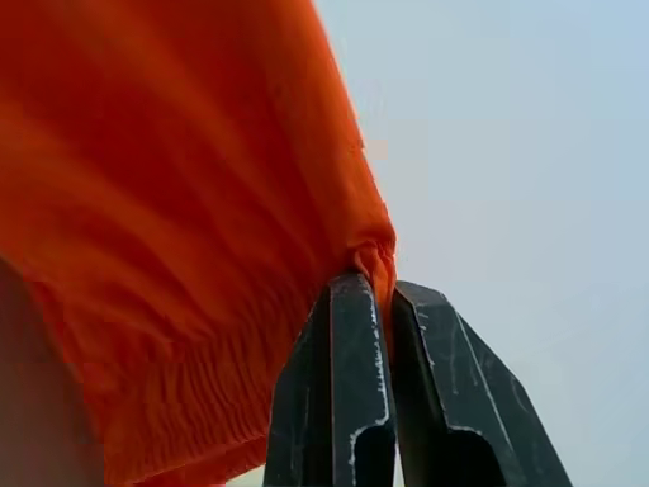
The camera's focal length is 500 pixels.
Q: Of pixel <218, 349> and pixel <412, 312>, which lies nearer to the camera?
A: Pixel <412, 312>
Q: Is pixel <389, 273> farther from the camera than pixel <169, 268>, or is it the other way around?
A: Pixel <169, 268>
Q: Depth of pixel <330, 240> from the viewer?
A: 9.1 cm
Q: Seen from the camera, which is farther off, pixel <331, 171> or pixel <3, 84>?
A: Pixel <3, 84>
